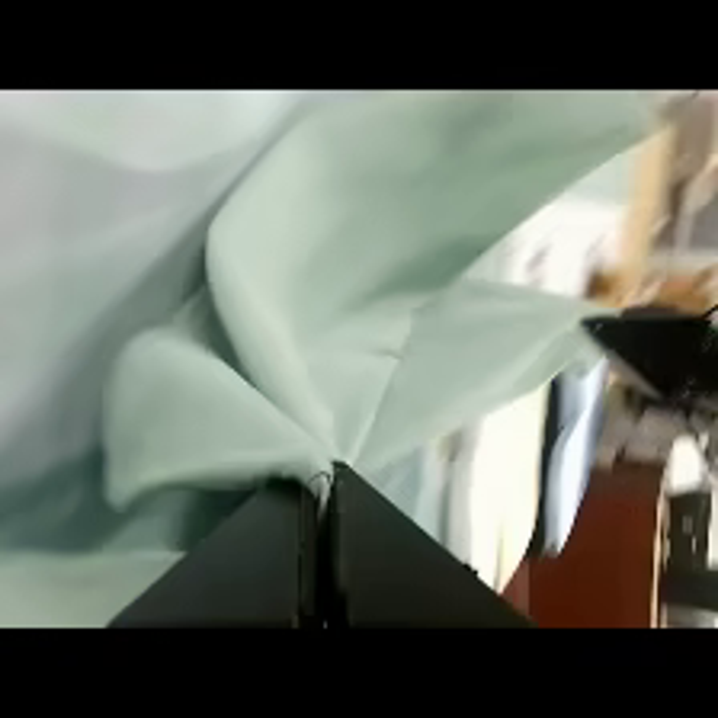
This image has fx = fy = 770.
(1) Depth to the spot at pixel (x=78, y=193), please. In cm, please.
Solution: 29.1
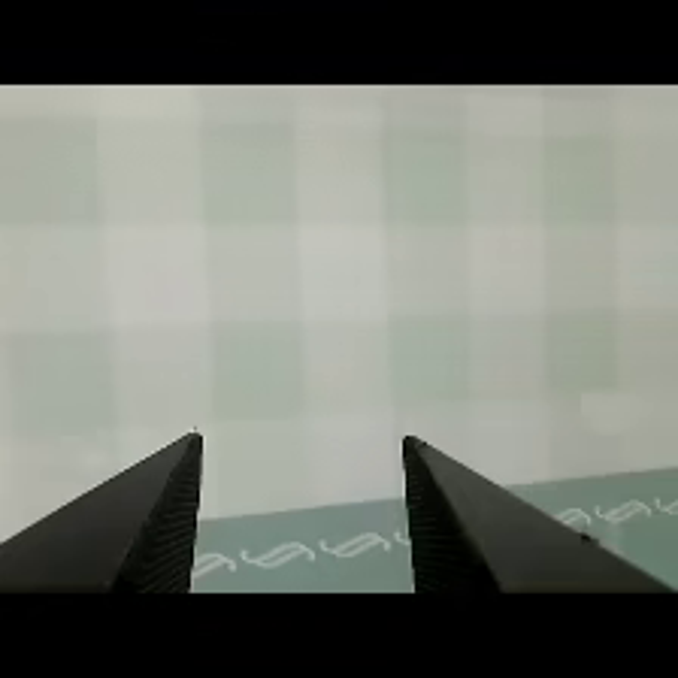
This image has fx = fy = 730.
(2) Depth to the spot at pixel (x=543, y=485), please. In cm, please.
Solution: 34.1
